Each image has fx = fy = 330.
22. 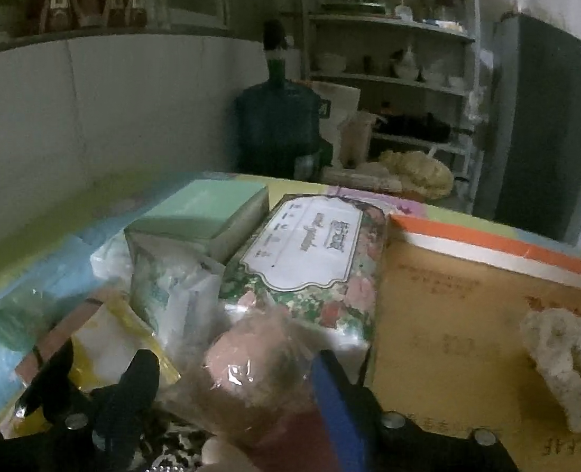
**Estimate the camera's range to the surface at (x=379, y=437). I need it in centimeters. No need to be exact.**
Roughly 7cm

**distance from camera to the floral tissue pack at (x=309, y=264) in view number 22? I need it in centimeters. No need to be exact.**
Roughly 17cm

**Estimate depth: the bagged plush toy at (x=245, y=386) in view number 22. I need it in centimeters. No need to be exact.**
Roughly 11cm

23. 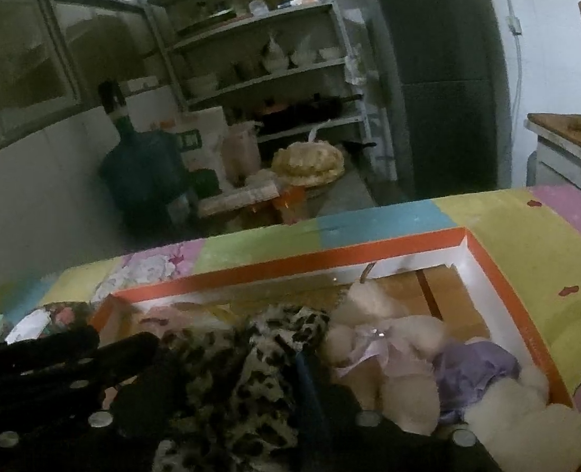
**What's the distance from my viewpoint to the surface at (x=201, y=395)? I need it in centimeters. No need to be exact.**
Roughly 10cm

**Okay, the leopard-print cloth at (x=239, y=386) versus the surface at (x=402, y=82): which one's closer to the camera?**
The leopard-print cloth at (x=239, y=386)

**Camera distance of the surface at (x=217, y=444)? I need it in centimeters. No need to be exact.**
Roughly 9cm

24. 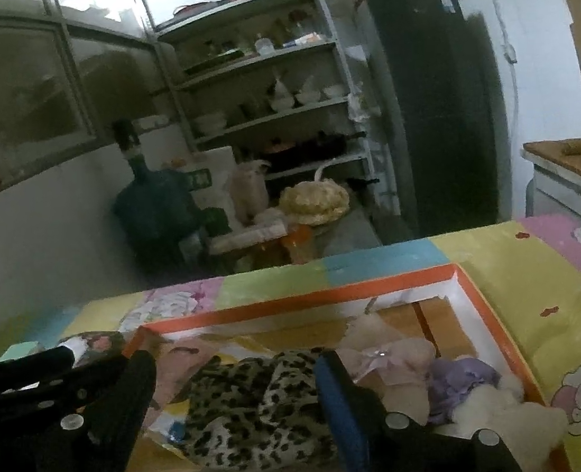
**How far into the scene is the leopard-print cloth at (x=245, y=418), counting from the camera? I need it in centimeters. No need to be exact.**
Roughly 13cm

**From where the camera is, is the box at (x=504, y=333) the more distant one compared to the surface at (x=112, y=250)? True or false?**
False

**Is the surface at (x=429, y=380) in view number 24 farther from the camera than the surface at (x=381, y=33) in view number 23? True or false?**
False

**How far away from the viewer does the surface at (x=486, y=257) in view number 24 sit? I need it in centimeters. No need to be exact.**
Roughly 30cm

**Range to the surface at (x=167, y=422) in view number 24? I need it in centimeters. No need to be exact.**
Roughly 17cm

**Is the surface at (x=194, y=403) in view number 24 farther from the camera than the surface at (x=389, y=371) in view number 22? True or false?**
False

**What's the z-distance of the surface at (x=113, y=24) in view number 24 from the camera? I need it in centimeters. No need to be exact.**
Roughly 144cm

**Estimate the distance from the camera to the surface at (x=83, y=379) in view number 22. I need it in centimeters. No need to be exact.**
Roughly 11cm

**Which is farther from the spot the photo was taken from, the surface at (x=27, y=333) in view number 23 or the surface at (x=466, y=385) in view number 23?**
The surface at (x=27, y=333) in view number 23

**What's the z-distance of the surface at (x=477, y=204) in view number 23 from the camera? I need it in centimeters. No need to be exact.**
Roughly 30cm

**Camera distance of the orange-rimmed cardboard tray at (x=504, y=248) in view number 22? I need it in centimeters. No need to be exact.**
Roughly 26cm

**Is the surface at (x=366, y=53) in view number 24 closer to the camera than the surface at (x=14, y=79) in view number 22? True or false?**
False

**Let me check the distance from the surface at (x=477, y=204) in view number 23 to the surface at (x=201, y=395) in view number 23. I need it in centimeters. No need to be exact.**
Roughly 32cm

